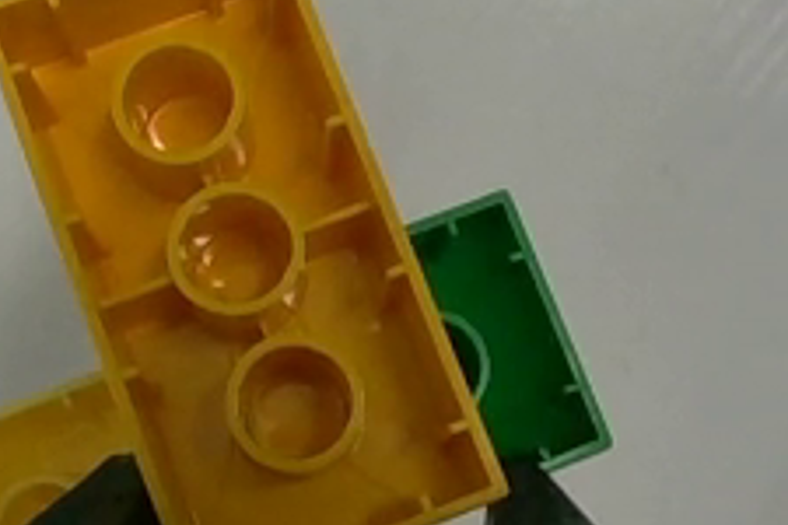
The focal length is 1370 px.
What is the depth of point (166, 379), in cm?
14.0
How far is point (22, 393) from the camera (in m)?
0.264
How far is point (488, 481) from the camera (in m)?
0.133
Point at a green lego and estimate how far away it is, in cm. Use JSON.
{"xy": [502, 323], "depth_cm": 16.2}
